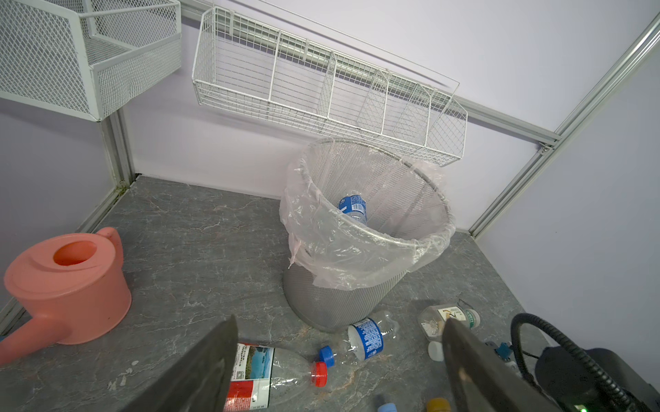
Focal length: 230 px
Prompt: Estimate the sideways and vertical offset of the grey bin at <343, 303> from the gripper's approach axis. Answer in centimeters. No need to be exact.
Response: right 2 cm, down 23 cm

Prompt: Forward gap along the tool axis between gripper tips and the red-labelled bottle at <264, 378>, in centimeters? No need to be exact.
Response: 13 cm

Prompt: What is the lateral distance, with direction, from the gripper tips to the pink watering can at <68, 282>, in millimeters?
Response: left 322 mm

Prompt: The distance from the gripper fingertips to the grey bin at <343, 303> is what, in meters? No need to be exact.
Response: 0.32 m

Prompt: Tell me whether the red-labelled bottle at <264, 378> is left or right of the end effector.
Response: left

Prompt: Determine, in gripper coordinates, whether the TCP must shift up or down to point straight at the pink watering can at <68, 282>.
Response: down

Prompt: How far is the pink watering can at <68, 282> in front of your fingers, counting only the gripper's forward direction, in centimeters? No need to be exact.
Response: 16 cm

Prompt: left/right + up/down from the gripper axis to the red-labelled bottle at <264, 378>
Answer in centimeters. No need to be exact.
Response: left 10 cm, down 28 cm

